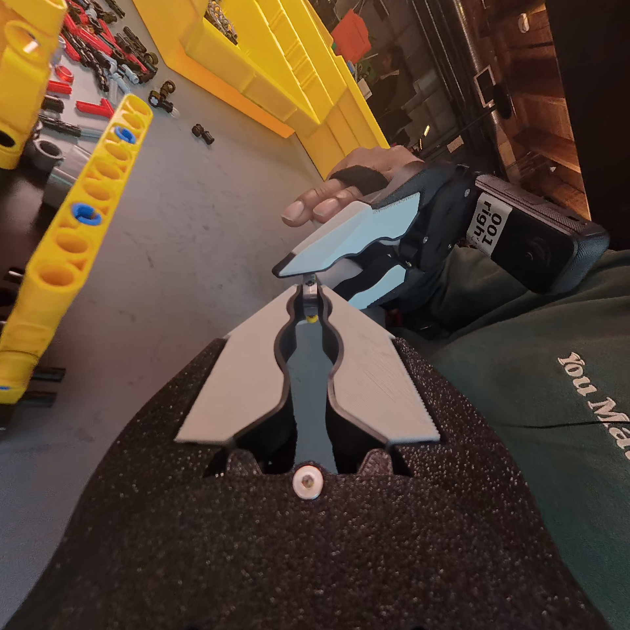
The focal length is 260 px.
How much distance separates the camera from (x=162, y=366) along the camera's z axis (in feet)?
0.41

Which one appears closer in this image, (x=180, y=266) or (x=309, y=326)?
(x=180, y=266)

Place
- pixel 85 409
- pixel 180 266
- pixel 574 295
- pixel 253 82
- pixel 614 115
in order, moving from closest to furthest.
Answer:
pixel 85 409 → pixel 180 266 → pixel 253 82 → pixel 574 295 → pixel 614 115

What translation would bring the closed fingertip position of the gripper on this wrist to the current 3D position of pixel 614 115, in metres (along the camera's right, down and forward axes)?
(3.047, -2.020, 2.540)

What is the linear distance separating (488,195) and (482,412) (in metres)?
0.18

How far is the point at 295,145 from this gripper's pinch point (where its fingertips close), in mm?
358

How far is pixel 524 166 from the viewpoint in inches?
193.54

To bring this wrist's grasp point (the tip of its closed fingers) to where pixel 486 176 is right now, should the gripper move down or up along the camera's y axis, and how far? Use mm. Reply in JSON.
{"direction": "up", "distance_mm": 90}

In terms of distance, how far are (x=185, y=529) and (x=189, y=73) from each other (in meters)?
0.33

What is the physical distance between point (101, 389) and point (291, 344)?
7.7cm

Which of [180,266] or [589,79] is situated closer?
[180,266]

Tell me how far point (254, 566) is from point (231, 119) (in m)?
0.35

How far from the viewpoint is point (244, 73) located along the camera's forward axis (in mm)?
244

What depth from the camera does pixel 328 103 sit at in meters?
0.35

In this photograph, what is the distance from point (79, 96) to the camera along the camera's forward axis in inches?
5.93

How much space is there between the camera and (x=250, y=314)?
186 millimetres

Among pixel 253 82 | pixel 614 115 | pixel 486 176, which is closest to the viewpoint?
pixel 486 176

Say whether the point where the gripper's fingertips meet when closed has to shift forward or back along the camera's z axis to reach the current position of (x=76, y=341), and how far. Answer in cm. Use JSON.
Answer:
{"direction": "back", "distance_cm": 4.8}

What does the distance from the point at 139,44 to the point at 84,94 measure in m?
0.10

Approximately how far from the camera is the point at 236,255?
19.9cm

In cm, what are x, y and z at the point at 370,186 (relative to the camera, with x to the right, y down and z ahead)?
(3.7, -8.6, 17.6)

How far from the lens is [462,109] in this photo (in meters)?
4.58

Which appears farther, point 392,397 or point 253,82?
point 253,82

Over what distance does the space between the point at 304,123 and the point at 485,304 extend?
343 mm

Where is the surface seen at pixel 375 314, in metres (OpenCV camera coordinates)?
(0.088, 0.000, 0.384)

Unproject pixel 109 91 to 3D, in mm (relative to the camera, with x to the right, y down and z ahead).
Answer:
(-128, -140, 165)

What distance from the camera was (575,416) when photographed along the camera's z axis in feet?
0.65
